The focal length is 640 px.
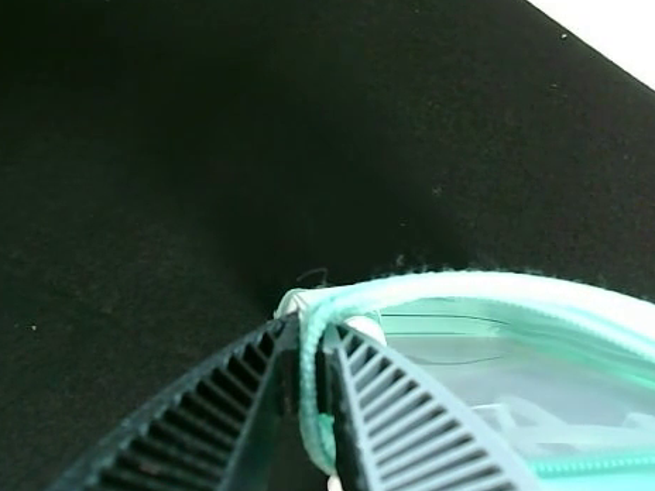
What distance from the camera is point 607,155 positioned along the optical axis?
312 millimetres

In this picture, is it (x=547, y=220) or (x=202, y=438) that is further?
(x=547, y=220)

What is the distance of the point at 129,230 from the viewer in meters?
0.27

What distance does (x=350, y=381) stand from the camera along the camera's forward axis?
0.12m

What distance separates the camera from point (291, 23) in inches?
11.13

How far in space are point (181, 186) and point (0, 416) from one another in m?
0.11

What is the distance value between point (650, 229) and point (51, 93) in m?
0.28

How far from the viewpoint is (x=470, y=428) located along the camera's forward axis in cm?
9.8

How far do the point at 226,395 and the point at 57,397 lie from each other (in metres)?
0.17

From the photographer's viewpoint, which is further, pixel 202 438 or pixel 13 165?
pixel 13 165

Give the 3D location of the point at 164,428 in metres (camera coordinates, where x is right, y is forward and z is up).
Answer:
(-0.024, 0.097, -0.027)

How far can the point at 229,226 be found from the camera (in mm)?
274

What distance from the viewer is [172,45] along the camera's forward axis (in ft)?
0.89

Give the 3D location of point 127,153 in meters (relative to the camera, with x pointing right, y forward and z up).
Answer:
(-0.082, 0.267, 0.038)

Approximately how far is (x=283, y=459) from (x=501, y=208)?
0.15 m

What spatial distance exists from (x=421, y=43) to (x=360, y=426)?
0.758 ft

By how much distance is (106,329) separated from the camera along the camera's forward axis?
0.26 metres

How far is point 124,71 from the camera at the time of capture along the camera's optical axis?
0.880 feet

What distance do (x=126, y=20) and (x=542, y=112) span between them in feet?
0.63

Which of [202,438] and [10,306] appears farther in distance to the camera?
[10,306]

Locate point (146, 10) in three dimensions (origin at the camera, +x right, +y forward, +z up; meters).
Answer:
(-0.076, 0.271, 0.098)
